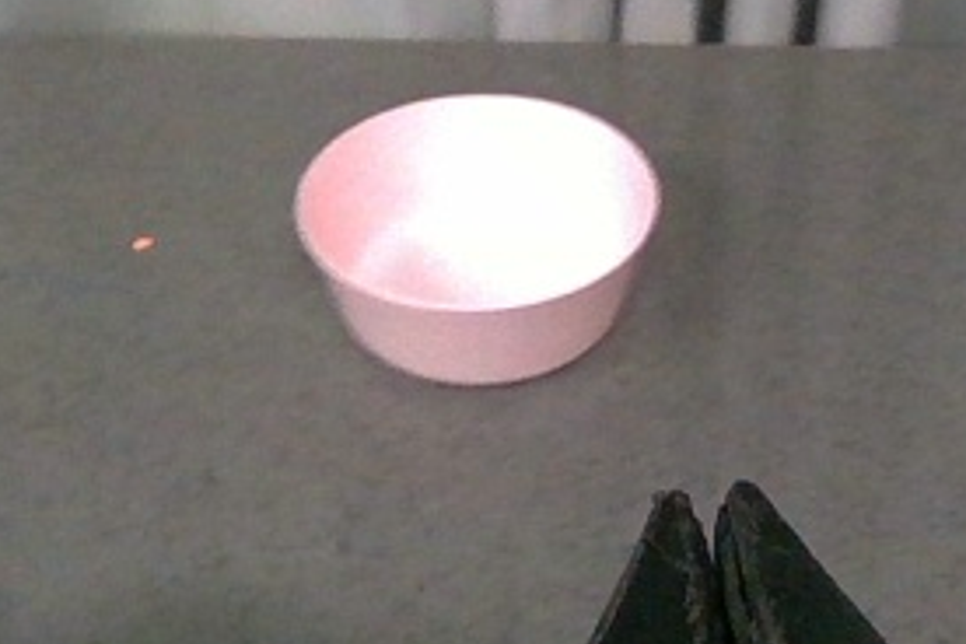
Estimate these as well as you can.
the pink bowl seen at column 477, row 229 measured width - 11 cm
the pink bowl seen at column 477, row 229 depth (from camera) - 52 cm
